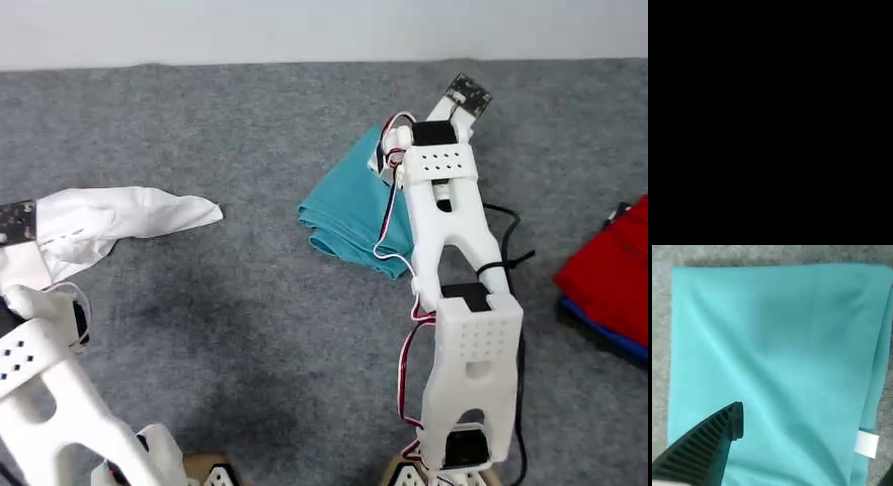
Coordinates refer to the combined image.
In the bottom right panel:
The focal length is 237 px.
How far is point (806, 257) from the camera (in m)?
0.161
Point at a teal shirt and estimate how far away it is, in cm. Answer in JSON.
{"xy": [786, 350], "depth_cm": 17.3}
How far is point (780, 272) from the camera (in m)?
0.165
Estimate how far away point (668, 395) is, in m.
0.205
